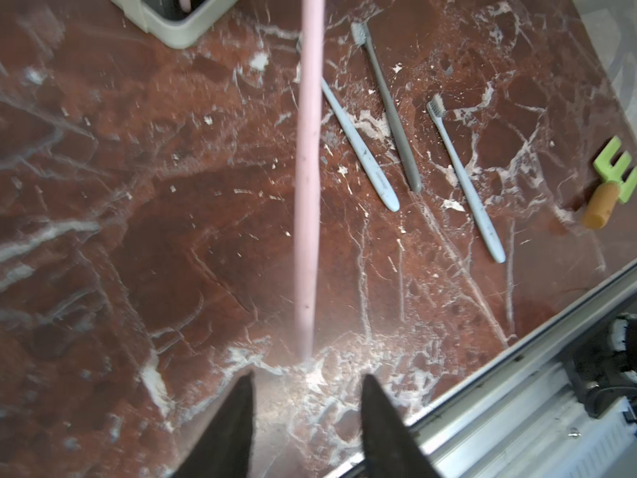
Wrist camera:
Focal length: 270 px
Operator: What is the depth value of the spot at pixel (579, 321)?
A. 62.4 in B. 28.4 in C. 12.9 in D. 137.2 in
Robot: C
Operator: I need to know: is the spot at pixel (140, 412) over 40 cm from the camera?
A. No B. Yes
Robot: A
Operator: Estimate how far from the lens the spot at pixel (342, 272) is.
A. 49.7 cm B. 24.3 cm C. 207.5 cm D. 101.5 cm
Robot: B
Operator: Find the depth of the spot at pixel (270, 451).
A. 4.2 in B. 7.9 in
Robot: B
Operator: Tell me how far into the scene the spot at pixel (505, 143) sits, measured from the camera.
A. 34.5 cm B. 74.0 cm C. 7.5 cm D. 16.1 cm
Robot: A
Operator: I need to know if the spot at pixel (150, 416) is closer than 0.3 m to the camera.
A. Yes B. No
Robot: A
